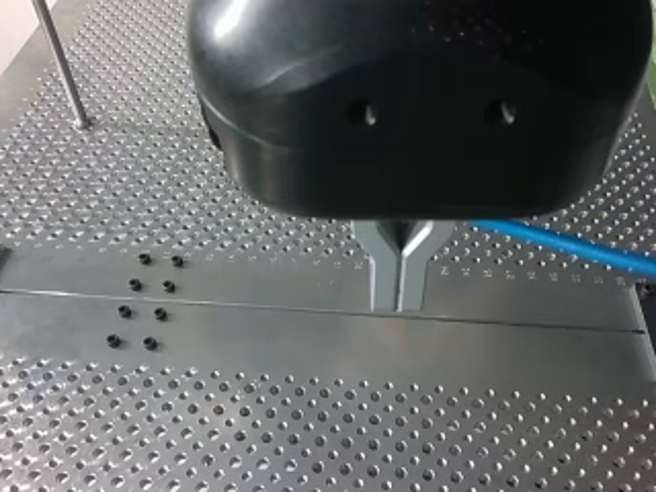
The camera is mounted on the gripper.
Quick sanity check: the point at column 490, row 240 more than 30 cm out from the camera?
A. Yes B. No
A
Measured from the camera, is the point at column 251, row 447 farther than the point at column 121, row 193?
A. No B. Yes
A
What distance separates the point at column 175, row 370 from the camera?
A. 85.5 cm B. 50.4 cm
B
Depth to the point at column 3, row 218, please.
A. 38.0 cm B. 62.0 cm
B
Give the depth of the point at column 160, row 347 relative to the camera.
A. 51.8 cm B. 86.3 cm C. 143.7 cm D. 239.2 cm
A
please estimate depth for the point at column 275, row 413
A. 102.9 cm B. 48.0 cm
B
